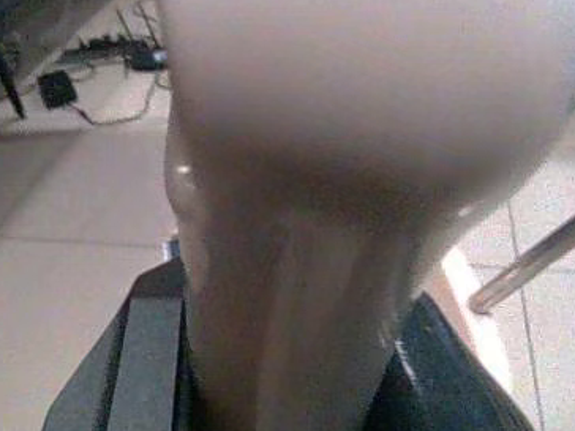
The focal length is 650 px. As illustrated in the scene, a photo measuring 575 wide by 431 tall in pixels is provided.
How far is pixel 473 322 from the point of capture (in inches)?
18.32

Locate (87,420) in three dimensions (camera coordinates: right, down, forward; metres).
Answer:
(-0.019, 0.020, 0.062)

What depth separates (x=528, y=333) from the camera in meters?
0.952

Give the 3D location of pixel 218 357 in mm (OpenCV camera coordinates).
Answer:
(-7, 14, 62)

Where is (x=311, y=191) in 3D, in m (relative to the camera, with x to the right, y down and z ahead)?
(0.002, -0.002, 0.055)

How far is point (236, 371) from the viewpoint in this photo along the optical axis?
6.2cm

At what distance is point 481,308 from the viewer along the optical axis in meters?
0.472

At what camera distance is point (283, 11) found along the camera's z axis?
5.3 cm

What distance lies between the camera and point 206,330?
0.062 meters

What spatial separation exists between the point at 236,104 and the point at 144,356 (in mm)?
29

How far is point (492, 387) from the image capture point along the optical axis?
2.71 inches

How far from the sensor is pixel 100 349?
0.225 ft

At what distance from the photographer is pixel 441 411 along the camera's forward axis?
0.064m

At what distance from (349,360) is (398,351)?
0.042ft
